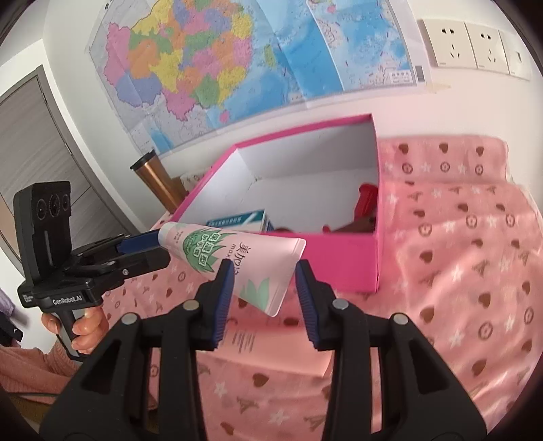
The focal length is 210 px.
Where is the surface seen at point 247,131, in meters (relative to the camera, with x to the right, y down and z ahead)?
(-0.036, -0.186, 0.454)

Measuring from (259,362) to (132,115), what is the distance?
81.1cm

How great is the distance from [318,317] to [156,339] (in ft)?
0.211

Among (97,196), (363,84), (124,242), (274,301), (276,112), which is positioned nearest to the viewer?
(274,301)

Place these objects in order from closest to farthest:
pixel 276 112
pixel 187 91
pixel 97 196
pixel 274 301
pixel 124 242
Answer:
pixel 274 301
pixel 124 242
pixel 276 112
pixel 187 91
pixel 97 196

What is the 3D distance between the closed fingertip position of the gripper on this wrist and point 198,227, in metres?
0.076

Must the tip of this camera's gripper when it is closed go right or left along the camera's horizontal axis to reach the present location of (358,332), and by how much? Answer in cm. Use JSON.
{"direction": "right", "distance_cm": 3.2}

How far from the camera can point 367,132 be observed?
0.966ft

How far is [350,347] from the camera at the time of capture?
0.173ft

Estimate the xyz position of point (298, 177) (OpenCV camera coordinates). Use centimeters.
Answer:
(7.4, -7.3, 42.6)

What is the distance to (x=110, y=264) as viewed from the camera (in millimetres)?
122

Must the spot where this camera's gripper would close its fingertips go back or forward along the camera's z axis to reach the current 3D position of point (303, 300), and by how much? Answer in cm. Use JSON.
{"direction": "back", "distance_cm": 3.5}

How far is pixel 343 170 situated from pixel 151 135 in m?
0.633

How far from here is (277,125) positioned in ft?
1.347

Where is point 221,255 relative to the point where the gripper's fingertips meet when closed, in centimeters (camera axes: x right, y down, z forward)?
(-3.0, -0.7, 1.1)

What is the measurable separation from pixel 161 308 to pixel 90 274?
0.238 metres

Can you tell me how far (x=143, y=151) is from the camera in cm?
71.9

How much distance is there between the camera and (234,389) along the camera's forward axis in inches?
6.73

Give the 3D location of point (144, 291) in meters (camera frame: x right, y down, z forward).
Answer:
(-0.251, 0.167, 0.368)

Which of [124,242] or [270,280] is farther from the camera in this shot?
[124,242]

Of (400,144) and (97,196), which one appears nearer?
(400,144)

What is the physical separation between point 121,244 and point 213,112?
1.268ft

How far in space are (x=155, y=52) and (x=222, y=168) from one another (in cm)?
38.9

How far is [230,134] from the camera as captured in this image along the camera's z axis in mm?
480

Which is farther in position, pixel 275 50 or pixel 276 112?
pixel 276 112

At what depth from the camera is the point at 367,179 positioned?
32.6 cm

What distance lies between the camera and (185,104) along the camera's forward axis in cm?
46.6
